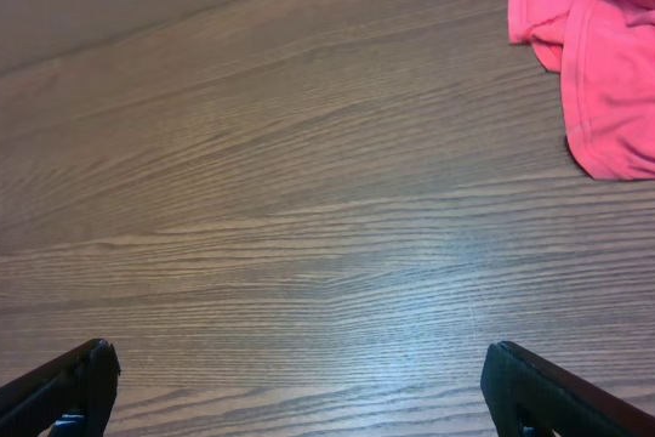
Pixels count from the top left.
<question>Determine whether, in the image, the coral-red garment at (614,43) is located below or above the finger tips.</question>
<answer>above</answer>
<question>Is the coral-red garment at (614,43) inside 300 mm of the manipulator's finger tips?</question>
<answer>no</answer>
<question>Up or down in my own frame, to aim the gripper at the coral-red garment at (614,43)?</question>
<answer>up</answer>
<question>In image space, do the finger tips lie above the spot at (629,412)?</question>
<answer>yes</answer>
